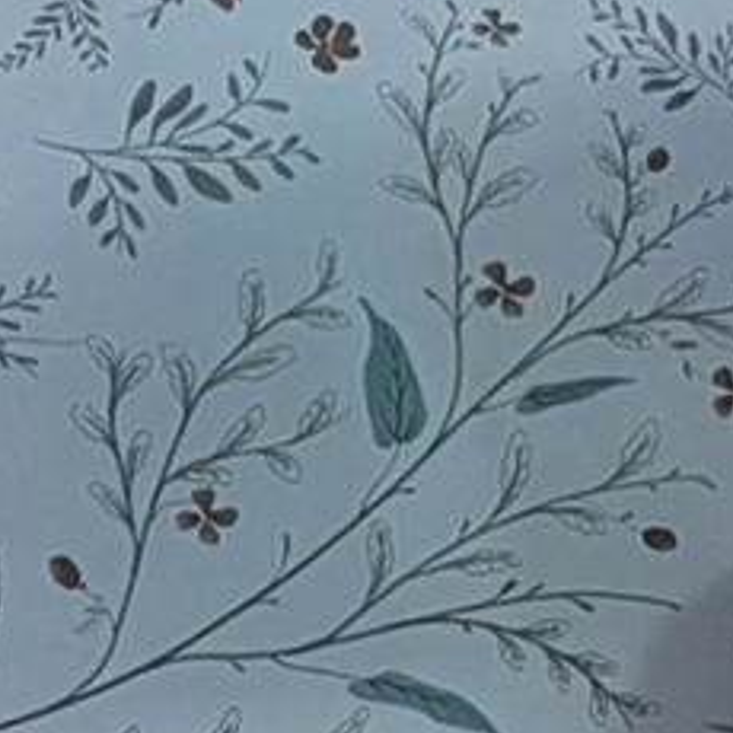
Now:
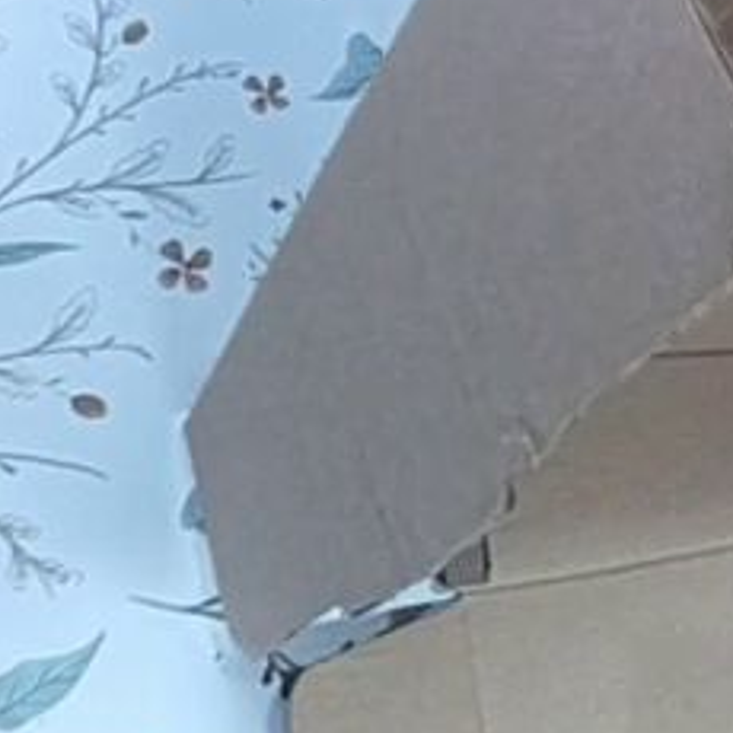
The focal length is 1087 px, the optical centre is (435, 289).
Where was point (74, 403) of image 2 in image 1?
[646, 536]
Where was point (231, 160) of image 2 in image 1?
out of view
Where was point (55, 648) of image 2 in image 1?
out of view
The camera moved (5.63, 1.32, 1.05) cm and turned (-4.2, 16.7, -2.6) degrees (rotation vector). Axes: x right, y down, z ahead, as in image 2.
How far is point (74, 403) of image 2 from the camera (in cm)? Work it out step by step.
Match in image 1: (646, 536)
Lens distortion: too large to triangulate
Depth by eye ~ 23.7 cm
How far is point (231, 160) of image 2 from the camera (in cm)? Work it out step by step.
Match in image 1: out of view, so can't triangulate
Depth by eye ~ 27.3 cm
